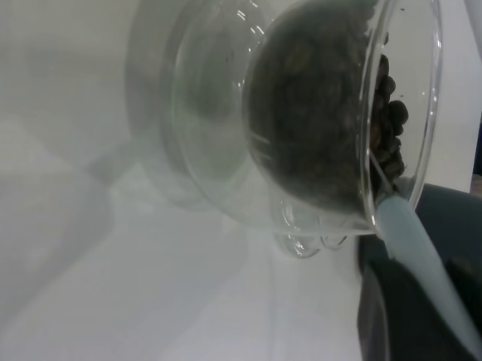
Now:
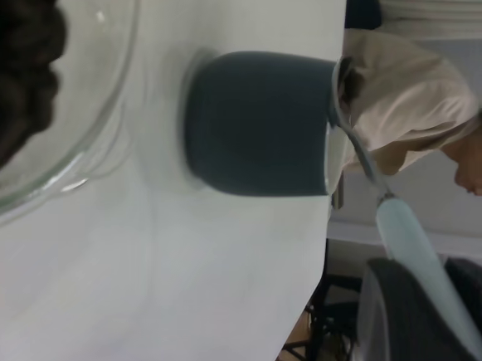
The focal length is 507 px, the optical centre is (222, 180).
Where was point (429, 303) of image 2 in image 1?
on the gripper
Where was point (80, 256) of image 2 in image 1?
[285, 315]
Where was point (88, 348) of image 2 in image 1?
out of view
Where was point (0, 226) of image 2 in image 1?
[256, 275]
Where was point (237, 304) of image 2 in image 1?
out of view
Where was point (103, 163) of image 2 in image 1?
[308, 249]
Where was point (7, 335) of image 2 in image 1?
[243, 357]
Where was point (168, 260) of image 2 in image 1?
[328, 342]
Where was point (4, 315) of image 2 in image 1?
[244, 341]
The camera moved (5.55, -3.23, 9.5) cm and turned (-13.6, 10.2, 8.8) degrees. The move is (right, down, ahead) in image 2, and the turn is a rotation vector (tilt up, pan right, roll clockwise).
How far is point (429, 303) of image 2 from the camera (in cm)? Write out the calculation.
Match in image 1: it moves with the camera, so can't triangulate
Depth by eye ≈ 10.6 cm
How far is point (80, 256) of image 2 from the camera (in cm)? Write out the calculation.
Match in image 1: (285, 315)
Lens distortion: small
Corrected for the turn = (285, 315) rotated by (13.6, -10.2, -8.8) degrees = (204, 187)
Shift in x = 204 − 80 = 124 px
Pixels from centre = 204 − 222 = -18 px
Depth = (focal length × move right − pixels from centre × move ahead) ÷ shift = (507 × 5.55 − (-18) × 9.5) ÷ 124 = (2813.85 − (-171)) ÷ 124 = 2984.85 ÷ 124 = 24.1 cm
